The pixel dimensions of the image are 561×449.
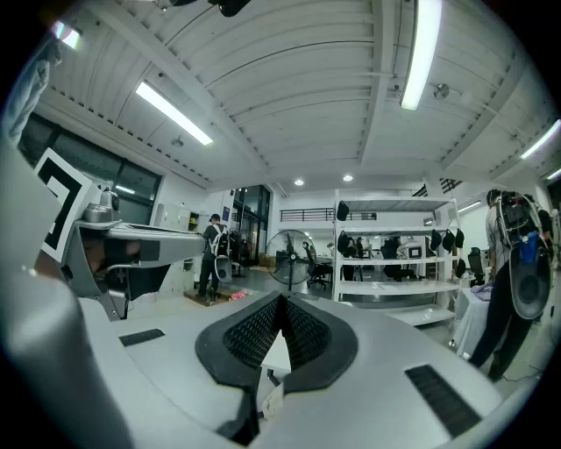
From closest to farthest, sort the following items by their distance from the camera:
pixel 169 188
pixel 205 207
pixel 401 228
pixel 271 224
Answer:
pixel 401 228 → pixel 169 188 → pixel 205 207 → pixel 271 224

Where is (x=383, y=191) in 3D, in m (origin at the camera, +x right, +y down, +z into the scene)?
(4.484, -1.577, 4.885)

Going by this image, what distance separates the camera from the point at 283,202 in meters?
8.102

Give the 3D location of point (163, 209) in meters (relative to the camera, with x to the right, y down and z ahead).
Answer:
(-2.180, -0.341, 1.975)

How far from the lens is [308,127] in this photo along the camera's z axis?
1666mm

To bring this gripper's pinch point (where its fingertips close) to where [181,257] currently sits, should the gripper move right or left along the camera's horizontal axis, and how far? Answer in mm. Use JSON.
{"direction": "left", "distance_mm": 92}

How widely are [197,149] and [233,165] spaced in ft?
2.656

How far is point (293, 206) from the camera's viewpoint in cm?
790.3

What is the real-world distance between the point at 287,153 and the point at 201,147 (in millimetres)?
1639

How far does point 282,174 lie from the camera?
8.717 feet

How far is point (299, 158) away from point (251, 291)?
2.834 metres

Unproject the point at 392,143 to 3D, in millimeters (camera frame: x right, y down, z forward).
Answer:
(1857, -1409, 1611)

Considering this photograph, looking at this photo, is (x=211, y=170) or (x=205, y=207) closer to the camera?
(x=211, y=170)

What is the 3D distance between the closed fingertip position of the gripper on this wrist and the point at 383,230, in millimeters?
1868

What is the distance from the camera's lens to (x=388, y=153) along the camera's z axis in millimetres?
1855

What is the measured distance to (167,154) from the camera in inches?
82.94

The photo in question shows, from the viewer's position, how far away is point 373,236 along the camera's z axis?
2.040m

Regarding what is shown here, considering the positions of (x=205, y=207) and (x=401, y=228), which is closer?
(x=401, y=228)

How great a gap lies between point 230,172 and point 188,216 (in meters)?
1.402

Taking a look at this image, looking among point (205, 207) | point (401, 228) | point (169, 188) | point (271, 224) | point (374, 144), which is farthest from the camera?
point (271, 224)

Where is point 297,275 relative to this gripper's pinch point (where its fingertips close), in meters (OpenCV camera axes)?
(0.241, 0.639, 1.726)

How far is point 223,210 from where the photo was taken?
3956 mm

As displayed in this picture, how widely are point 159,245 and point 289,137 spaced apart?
7.619 ft

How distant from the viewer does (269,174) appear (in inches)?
107.87

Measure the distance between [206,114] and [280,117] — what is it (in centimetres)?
104.5

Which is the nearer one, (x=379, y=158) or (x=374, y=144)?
(x=374, y=144)

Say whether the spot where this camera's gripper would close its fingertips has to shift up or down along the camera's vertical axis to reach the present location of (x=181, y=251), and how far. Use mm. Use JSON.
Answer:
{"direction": "up", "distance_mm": 30}
